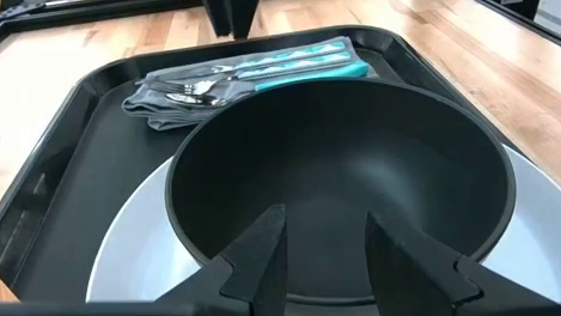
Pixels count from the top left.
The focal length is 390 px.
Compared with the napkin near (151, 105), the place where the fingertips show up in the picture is lower.
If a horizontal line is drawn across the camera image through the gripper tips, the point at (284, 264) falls below it.
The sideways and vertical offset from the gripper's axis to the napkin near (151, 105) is 138 mm to the left and 22 mm down.
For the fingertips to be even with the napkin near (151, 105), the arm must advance 246 mm.
